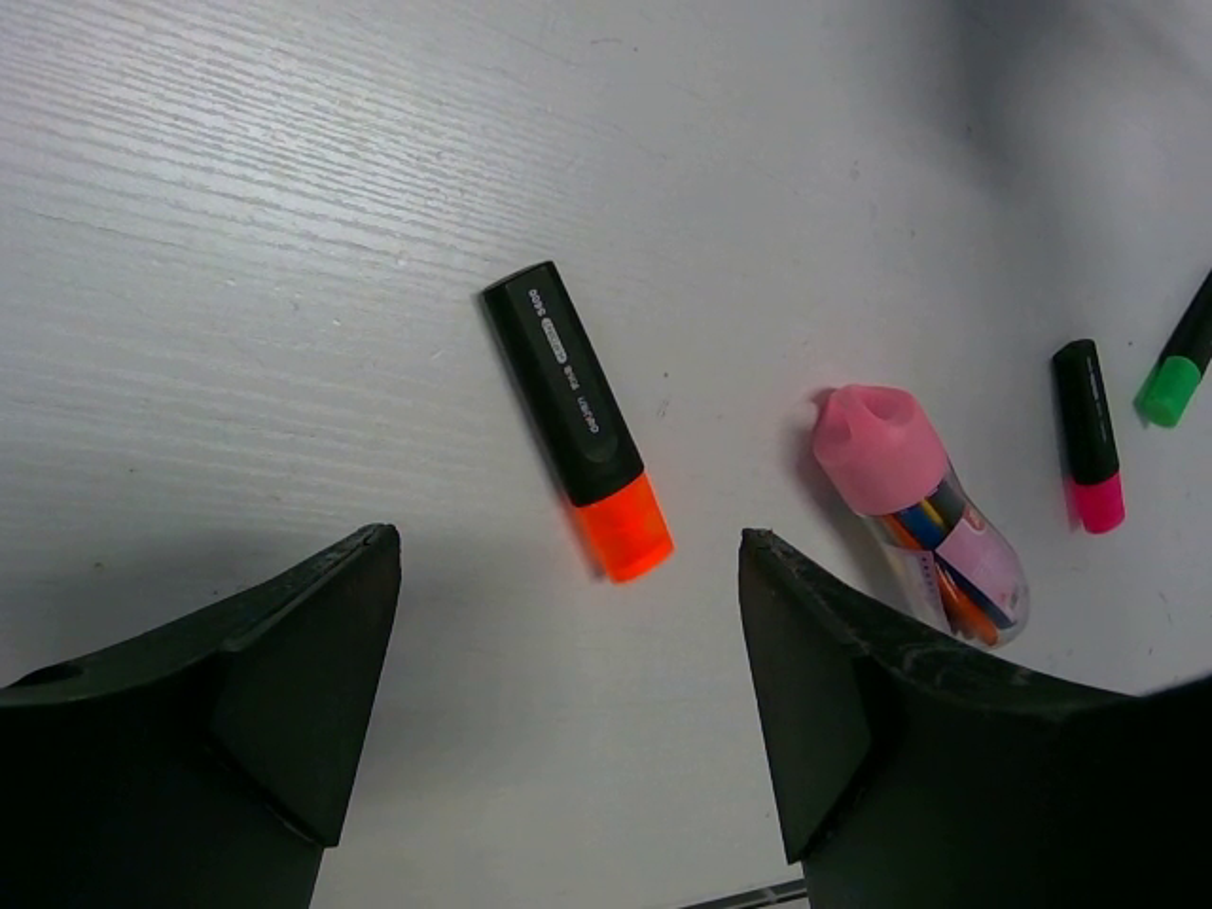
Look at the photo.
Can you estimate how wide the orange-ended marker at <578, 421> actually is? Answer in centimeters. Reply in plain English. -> Something like 2.8 centimetres.
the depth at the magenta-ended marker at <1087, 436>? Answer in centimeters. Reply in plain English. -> 37.5 centimetres or so.
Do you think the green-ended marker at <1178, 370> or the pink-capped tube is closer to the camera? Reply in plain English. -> The pink-capped tube is nearer.
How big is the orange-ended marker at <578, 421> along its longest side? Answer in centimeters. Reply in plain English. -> 10.5 centimetres or so.
